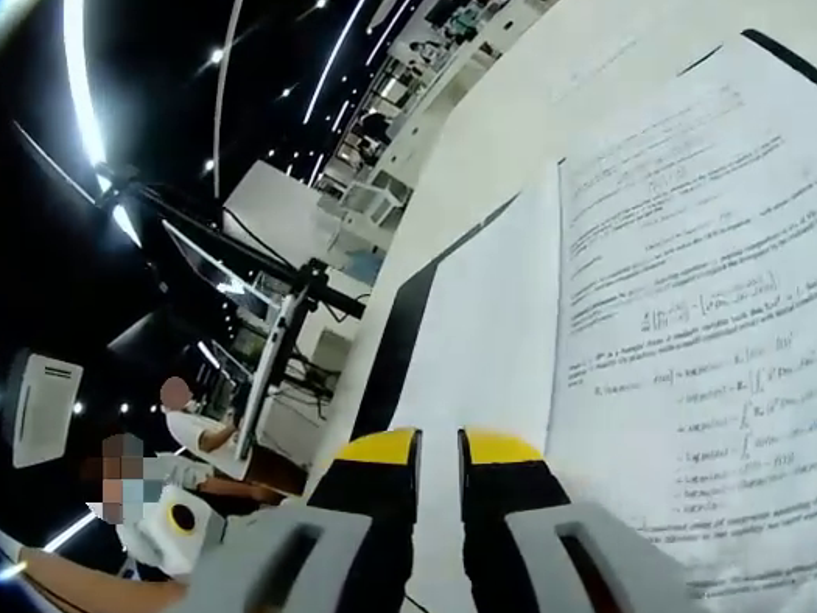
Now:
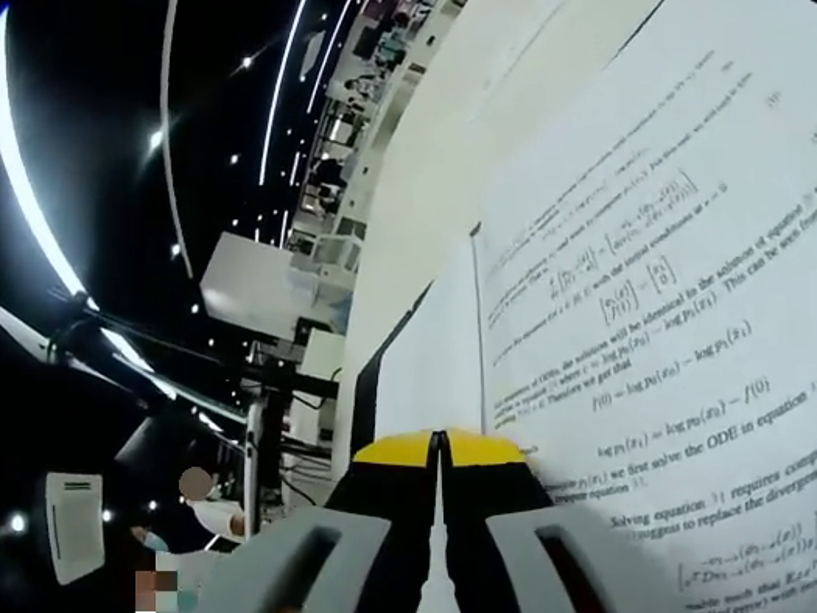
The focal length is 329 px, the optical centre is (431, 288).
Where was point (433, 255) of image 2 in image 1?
[509, 185]
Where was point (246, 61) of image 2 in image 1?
[320, 2]
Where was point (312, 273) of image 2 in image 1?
[336, 217]
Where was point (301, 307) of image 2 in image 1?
[317, 248]
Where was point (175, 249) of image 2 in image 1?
[208, 165]
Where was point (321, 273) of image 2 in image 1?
[345, 219]
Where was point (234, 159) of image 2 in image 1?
[285, 93]
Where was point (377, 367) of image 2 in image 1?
[431, 272]
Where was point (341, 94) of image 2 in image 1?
[403, 54]
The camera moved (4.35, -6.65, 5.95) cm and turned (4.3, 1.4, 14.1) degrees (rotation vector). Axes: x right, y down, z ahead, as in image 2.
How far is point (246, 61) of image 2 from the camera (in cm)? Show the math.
In image 1: (320, 2)
Lens distortion: too large to triangulate
Depth ≈ 293.0 cm
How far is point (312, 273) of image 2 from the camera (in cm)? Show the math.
In image 1: (336, 217)
Lens distortion: small
Without the rotation = (336, 217) rotated by (-4.3, -1.4, -14.1) degrees = (317, 268)
Shift in x = 317 - 312 = 5 px, too small to triangulate
Depth ≈ 351.3 cm
